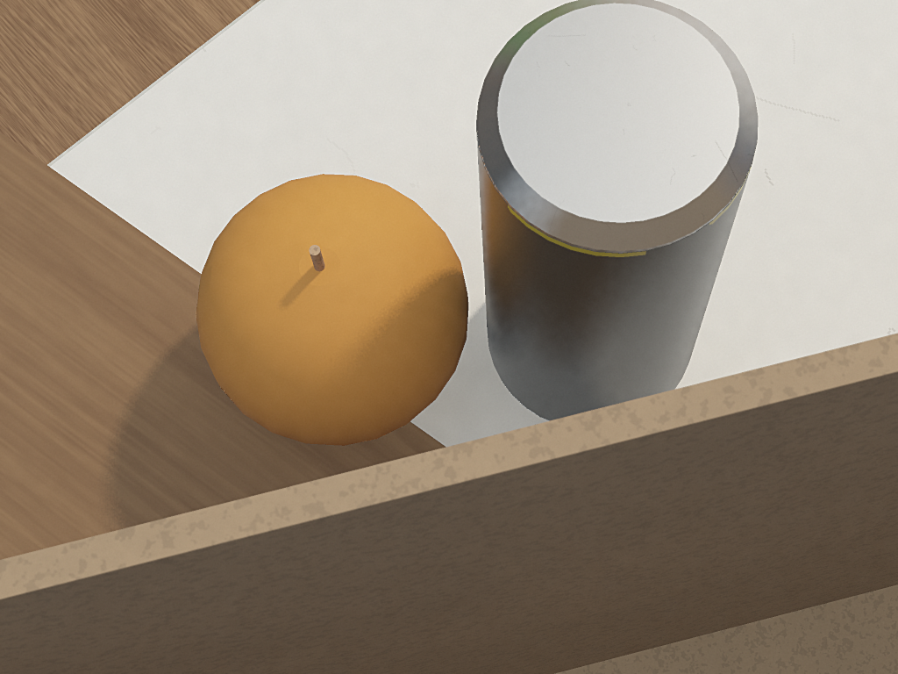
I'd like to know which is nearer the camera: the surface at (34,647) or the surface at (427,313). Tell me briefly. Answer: The surface at (34,647) is closer to the camera.
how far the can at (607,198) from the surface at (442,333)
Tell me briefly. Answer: Close to 9.5 cm.
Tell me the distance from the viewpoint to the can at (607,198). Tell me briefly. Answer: Roughly 31.4 cm from the viewpoint.
